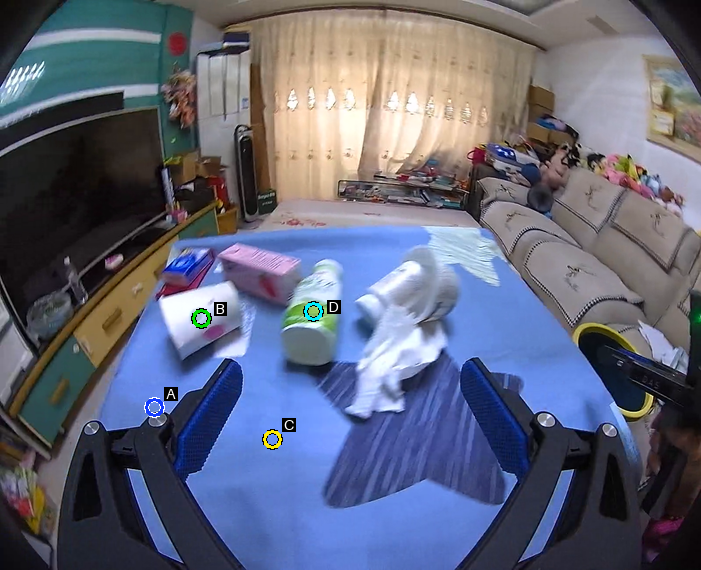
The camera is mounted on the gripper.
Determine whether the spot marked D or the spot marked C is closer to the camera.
The spot marked C.
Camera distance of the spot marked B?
23.9 centimetres.
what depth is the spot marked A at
19.6 centimetres.
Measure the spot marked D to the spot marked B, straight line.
11.5 centimetres.
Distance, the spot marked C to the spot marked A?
12.8 centimetres.
